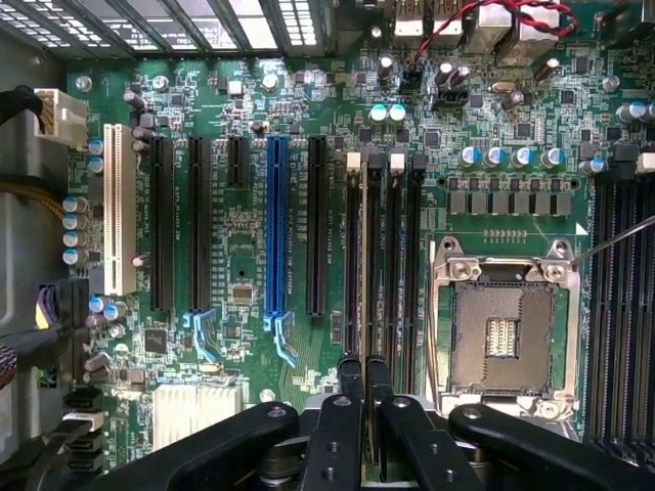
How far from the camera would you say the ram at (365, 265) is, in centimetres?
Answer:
Roughly 20.3 centimetres from the viewpoint.
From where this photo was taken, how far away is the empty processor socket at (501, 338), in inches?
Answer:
That's 8.1 inches.
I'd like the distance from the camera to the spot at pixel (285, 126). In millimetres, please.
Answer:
Depth: 209 millimetres.
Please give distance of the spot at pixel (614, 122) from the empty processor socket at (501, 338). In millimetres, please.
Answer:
It's about 122 millimetres.
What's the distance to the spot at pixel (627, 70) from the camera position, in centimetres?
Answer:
Somewhere near 19.9 centimetres.
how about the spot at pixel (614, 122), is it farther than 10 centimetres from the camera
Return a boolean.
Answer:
true
